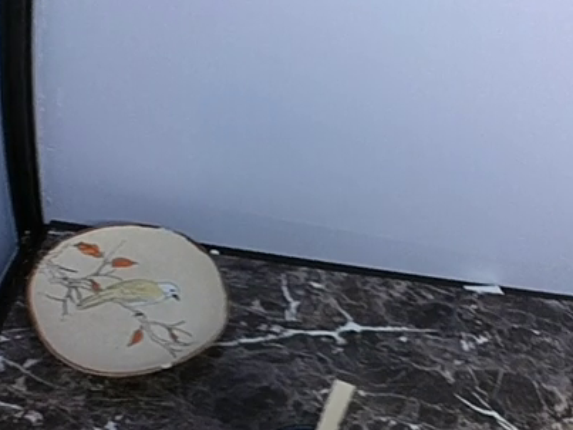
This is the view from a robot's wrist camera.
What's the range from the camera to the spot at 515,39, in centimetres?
I'd estimate 44.1 cm.

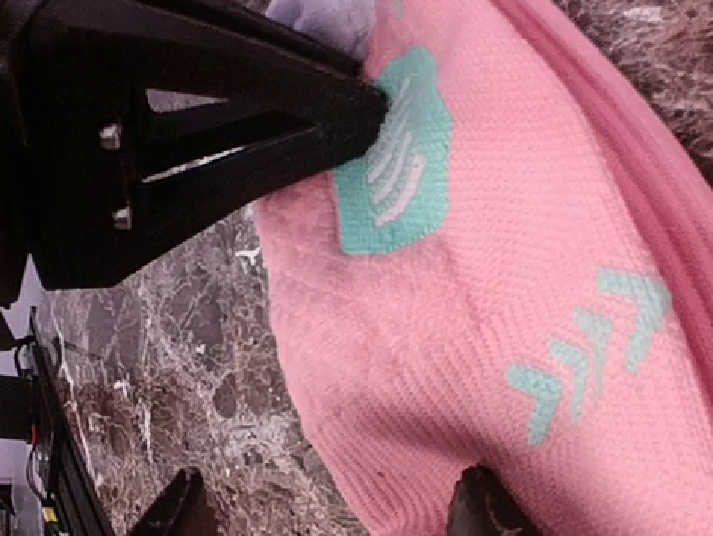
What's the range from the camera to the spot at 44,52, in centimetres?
I'd estimate 7.0 cm.

